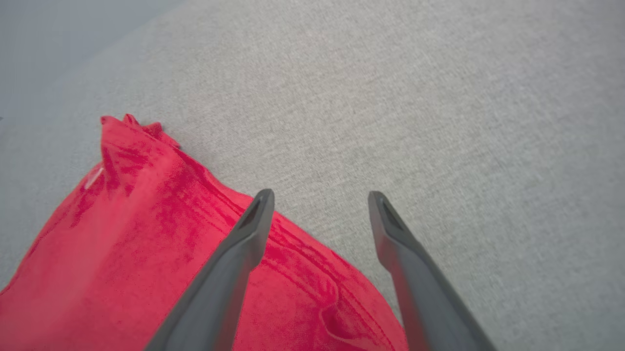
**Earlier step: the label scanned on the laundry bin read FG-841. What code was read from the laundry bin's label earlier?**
FG-841

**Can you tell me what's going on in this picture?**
Two dark gripper fingers are held open above a crumpled red piece of fabric lying on a grey textured surface.

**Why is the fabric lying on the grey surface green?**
It isn't green; it's red.

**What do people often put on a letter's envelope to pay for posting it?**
A postage stamp

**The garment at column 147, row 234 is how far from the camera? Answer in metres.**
Around 0.159 m

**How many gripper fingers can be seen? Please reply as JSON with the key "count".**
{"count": 2}

